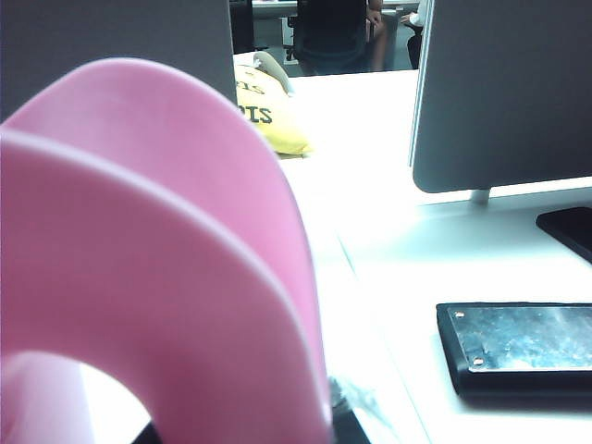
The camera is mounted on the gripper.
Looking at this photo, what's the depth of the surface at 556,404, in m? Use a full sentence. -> In this image, the depth of the surface at 556,404 is roughly 0.297m.
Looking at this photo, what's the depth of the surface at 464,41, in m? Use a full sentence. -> In this image, the depth of the surface at 464,41 is roughly 0.439m.
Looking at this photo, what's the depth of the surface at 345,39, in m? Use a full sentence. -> In this image, the depth of the surface at 345,39 is roughly 2.806m.
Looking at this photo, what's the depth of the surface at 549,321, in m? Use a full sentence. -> In this image, the depth of the surface at 549,321 is roughly 0.328m.
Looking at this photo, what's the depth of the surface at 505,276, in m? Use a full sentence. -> In this image, the depth of the surface at 505,276 is roughly 0.424m.
